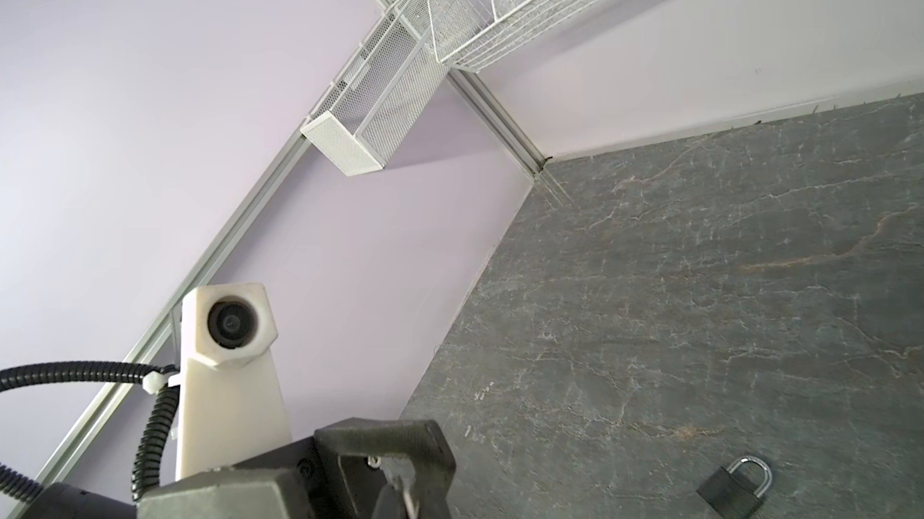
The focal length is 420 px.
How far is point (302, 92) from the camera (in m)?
0.68
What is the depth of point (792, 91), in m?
0.48
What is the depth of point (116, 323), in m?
0.58
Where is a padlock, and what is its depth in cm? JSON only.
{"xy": [728, 494], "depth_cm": 32.6}
